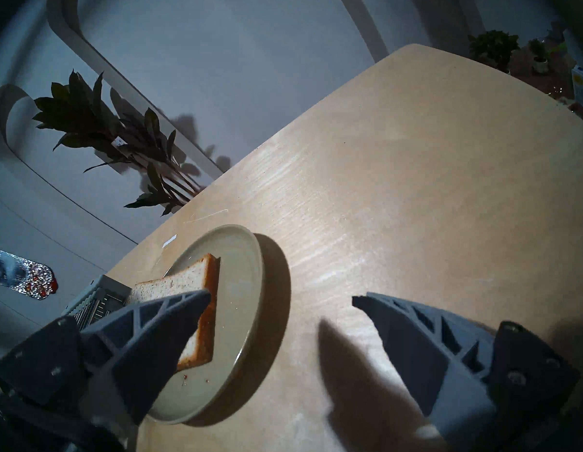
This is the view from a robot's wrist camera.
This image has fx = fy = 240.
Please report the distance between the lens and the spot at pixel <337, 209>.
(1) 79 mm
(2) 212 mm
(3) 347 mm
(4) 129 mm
2

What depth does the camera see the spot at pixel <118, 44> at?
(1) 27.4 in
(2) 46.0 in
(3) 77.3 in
2

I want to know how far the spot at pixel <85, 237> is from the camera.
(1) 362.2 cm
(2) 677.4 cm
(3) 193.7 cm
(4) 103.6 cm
3

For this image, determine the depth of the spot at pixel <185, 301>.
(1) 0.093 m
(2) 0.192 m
1

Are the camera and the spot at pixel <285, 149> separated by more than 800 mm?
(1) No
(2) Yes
1

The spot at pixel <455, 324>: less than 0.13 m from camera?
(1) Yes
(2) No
1

